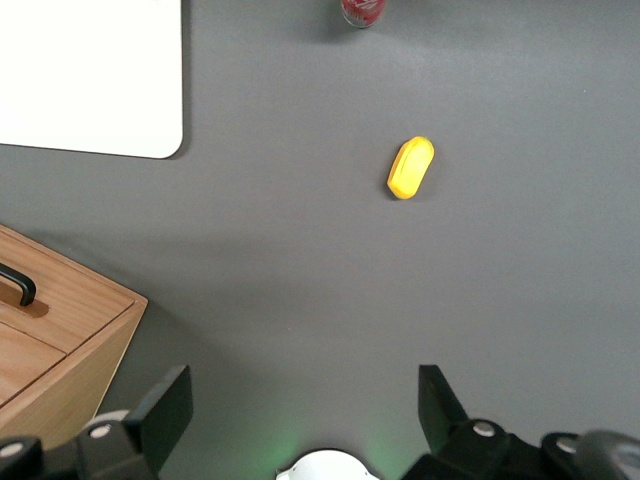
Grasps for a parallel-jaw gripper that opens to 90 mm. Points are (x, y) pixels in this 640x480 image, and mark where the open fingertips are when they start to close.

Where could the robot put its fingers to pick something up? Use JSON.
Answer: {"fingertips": [[393, 197], [424, 135]]}

